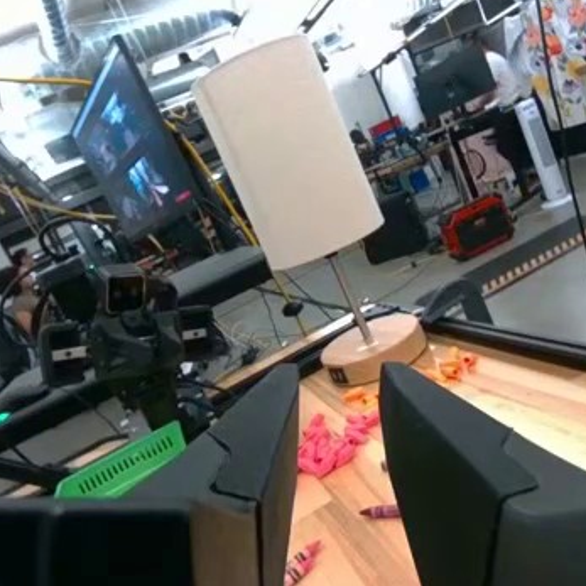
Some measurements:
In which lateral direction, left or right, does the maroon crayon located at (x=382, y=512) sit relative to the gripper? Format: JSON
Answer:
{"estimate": "right"}
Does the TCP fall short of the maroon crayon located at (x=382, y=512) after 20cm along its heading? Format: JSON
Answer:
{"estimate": true}
